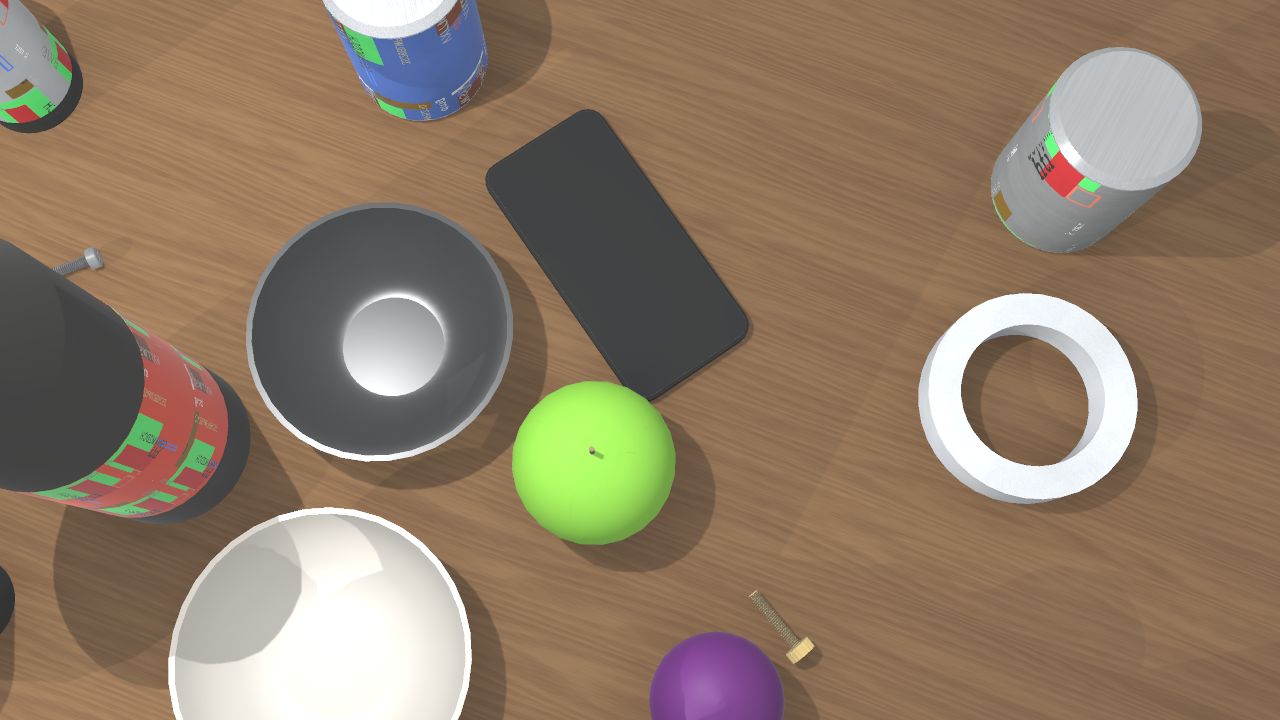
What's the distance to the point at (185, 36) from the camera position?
73.5 centimeters
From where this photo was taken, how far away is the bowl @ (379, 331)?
69.5 centimeters
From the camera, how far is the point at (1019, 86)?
73.4 centimeters
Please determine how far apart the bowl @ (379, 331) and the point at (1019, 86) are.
38.9 centimeters
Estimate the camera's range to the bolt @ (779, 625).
66.0 centimeters
